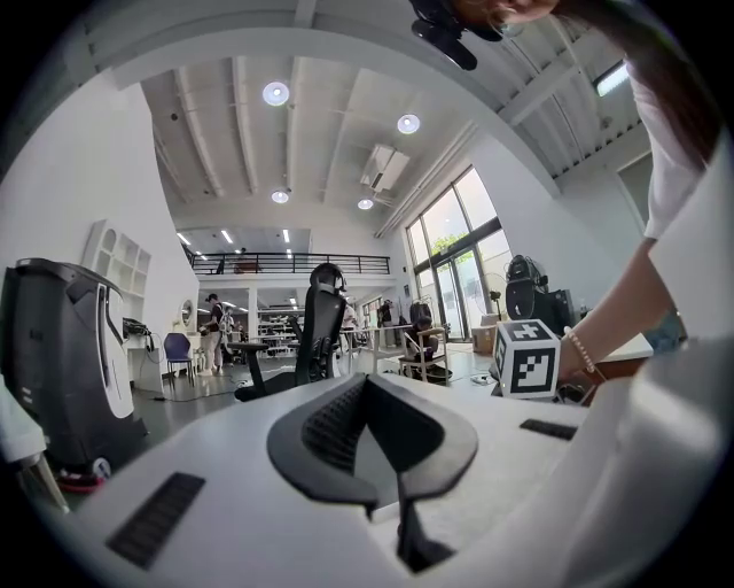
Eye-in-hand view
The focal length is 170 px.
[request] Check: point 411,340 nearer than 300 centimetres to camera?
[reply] Yep
